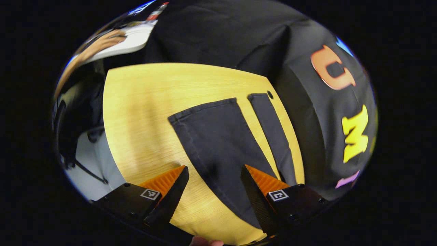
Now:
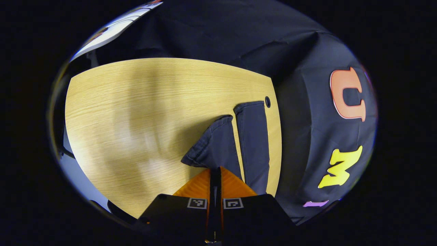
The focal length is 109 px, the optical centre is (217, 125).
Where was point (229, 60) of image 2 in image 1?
hidden
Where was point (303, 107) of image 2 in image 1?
[300, 93]
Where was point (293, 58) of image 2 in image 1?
[278, 56]
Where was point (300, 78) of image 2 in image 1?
[289, 70]
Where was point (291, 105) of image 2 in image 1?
[290, 95]
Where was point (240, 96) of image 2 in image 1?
[251, 90]
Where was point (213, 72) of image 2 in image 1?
[228, 73]
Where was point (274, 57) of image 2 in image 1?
[262, 59]
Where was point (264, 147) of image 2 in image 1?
[282, 130]
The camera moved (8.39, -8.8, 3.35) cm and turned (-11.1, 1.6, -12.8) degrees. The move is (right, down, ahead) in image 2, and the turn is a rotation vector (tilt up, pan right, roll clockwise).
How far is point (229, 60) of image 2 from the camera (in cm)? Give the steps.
Same point in image 1: hidden, so can't triangulate
Depth by eye ≈ 56.5 cm
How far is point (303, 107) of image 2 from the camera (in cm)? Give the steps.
Same point in image 1: (300, 93)
Lens distortion: too large to triangulate
Depth by eye ≈ 41.8 cm
